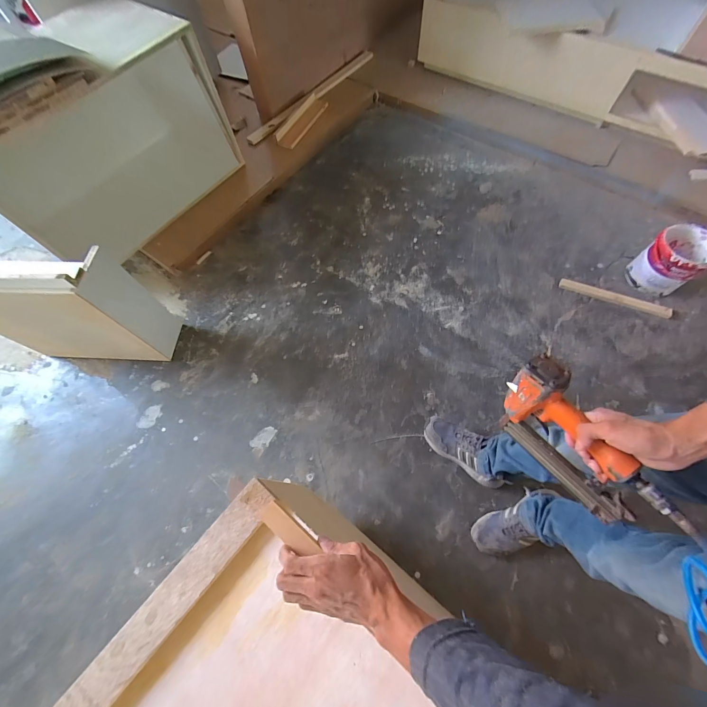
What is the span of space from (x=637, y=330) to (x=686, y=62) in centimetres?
94.3

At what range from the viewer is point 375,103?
6.009 ft

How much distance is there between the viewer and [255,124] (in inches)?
69.45

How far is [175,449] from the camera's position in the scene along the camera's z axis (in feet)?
3.564

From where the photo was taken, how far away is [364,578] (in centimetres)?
37.7

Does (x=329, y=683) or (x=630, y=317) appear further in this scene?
(x=630, y=317)

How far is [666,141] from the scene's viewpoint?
1297mm

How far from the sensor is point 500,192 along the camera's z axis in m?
1.434

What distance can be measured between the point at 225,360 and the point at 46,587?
32.08 inches

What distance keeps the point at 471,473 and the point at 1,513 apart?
147.3 cm

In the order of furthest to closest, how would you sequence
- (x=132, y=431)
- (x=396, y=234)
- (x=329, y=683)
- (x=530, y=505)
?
(x=396, y=234) → (x=132, y=431) → (x=530, y=505) → (x=329, y=683)

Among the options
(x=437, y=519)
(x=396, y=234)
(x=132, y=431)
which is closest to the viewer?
(x=437, y=519)

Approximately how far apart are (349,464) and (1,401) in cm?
128.7

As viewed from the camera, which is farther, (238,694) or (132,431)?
(132,431)

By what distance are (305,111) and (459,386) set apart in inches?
61.71

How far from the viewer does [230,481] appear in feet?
3.447

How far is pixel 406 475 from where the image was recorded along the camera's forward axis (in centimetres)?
102.2

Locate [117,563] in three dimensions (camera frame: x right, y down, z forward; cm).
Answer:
(-69.5, 62.0, 95.7)

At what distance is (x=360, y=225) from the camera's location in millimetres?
1461

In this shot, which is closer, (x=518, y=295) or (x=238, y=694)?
(x=238, y=694)

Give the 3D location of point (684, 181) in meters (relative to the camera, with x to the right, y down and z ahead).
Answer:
(1.323, -0.686, 1.299)

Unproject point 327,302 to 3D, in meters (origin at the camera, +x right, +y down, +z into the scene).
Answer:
(-0.103, -0.201, 1.294)

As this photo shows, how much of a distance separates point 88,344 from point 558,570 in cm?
163.4
